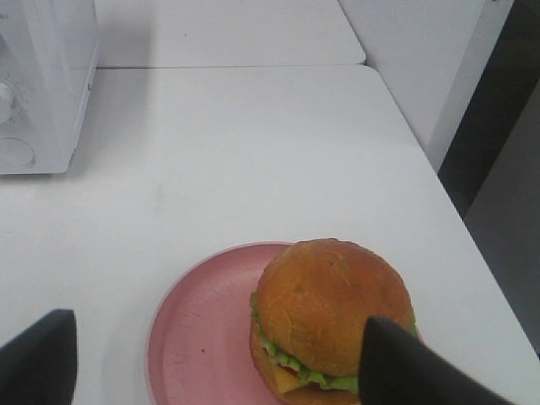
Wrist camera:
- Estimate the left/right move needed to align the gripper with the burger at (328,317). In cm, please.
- 6.6 centimetres right
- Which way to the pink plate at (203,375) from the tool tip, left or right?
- Left
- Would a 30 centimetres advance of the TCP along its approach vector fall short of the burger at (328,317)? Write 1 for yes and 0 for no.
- 0
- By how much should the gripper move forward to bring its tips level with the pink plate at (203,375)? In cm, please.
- About 20.2 centimetres
